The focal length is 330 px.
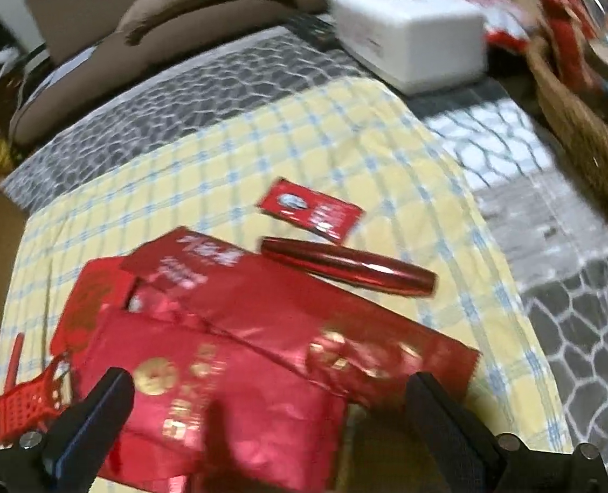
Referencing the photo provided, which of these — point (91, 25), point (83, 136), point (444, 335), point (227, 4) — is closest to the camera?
point (444, 335)

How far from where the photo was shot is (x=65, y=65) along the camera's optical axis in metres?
0.907

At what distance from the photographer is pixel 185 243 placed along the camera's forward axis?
0.237 meters

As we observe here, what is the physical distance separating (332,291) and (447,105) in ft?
0.772

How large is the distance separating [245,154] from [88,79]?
0.932 meters

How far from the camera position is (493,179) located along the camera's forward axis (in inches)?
9.24

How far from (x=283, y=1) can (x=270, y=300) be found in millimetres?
964

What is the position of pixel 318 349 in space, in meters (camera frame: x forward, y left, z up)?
(0.165, -0.008, -0.053)

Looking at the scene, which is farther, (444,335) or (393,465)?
(444,335)

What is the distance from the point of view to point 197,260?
0.221 metres

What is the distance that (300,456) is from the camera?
0.139m

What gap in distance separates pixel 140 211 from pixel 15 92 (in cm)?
125.5

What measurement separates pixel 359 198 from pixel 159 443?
211 millimetres

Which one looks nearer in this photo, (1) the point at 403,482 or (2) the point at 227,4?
(1) the point at 403,482

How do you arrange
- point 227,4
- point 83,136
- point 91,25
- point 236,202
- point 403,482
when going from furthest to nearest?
point 91,25, point 227,4, point 83,136, point 236,202, point 403,482

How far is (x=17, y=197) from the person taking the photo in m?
0.422

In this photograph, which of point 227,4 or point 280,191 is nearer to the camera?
point 280,191

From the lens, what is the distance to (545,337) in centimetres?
16.2

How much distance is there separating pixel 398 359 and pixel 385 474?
65 mm

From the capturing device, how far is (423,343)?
169 millimetres

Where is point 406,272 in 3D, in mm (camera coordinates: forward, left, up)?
(191, -61, -15)

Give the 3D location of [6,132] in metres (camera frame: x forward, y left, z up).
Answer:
(0.824, 1.106, 0.479)

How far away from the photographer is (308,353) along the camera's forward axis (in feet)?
0.539
